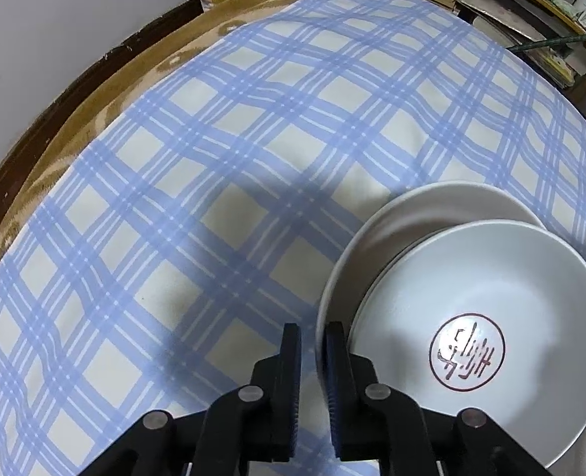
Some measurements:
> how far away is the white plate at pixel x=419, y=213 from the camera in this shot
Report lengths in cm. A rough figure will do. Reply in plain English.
From the viewpoint of this photo, the white plate at pixel x=419, y=213 is 13 cm away.
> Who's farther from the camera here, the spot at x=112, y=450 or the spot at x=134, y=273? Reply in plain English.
In this photo, of the spot at x=112, y=450 and the spot at x=134, y=273, the more distant one is the spot at x=134, y=273.
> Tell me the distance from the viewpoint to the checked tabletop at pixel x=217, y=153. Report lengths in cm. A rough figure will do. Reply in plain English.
The z-distance from the camera to the checked tabletop at pixel x=217, y=153 is 19 cm.
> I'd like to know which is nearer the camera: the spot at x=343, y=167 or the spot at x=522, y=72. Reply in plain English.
The nearer to the camera, of the spot at x=343, y=167 and the spot at x=522, y=72, is the spot at x=343, y=167.
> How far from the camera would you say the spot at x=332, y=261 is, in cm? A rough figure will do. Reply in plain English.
From the lens, the spot at x=332, y=261 is about 16 cm away.
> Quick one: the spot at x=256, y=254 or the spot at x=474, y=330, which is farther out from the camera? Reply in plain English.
Of the spot at x=474, y=330 and the spot at x=256, y=254, the one with the larger depth is the spot at x=256, y=254.
